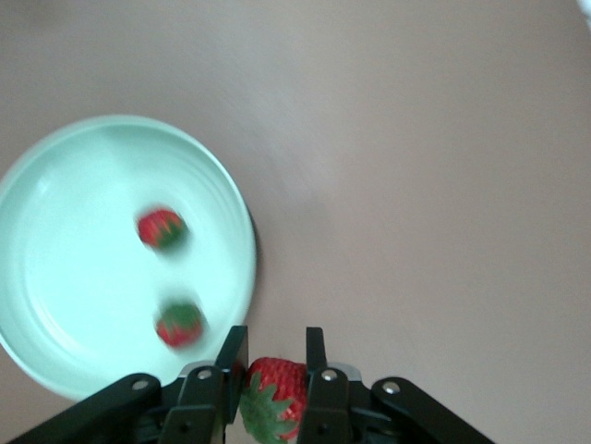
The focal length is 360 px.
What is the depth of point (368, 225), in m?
0.269
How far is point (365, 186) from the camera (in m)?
0.272
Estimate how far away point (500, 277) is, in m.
0.262
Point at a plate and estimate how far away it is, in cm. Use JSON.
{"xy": [85, 290], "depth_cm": 26.9}
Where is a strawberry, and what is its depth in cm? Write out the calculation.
Position in the image: (179, 326)
Endpoints: (156, 326), (202, 323)
Span in pixels = sqrt((202 - 156)**2 + (326 - 323)**2) = 46 px
Actual span ~ 3.1 cm
Distance = focal length * actual span / span in pixels = 360 * 3.1 / 46 = 24.3 cm
